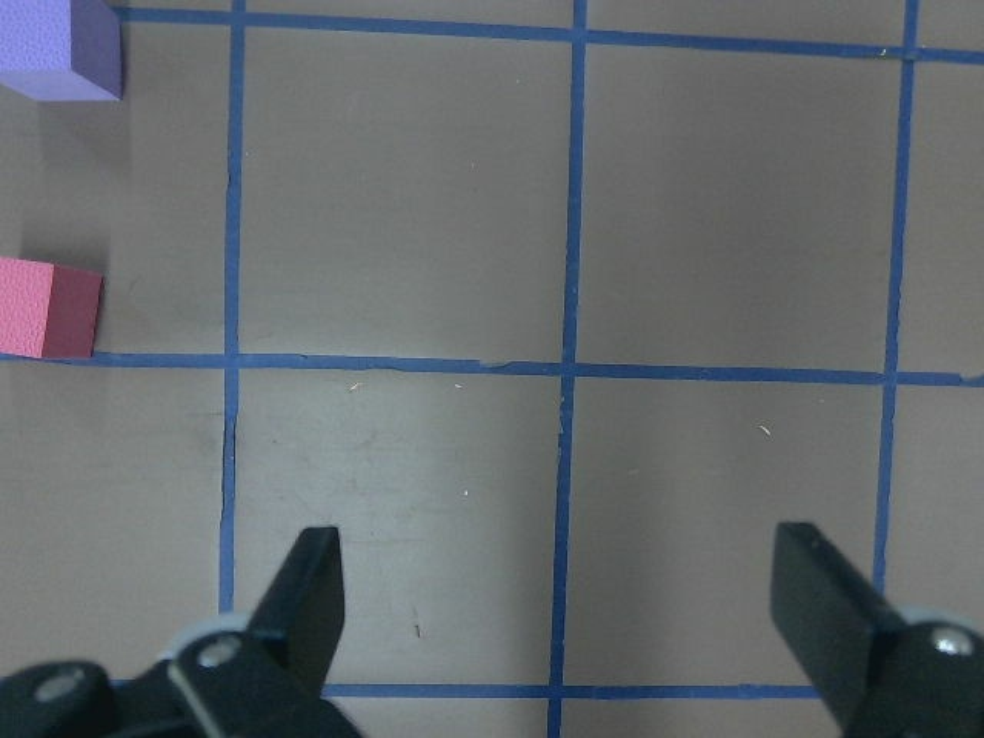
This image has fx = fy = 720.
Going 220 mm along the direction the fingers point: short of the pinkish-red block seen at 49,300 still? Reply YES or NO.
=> YES
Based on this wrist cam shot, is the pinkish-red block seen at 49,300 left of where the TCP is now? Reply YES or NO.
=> YES
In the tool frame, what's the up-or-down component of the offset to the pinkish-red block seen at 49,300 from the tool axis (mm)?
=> Go 19 mm up.
